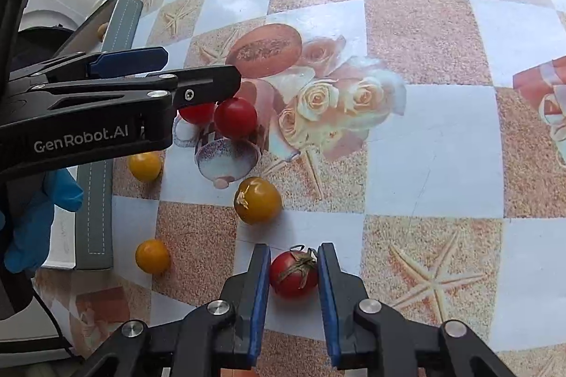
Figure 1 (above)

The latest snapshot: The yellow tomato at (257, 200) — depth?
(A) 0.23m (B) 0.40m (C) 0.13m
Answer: C
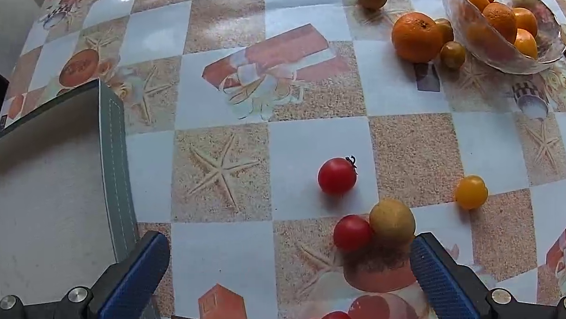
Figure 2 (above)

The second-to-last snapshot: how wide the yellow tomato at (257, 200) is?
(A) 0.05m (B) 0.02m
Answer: B
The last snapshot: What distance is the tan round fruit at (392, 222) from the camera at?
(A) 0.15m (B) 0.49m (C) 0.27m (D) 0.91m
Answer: A
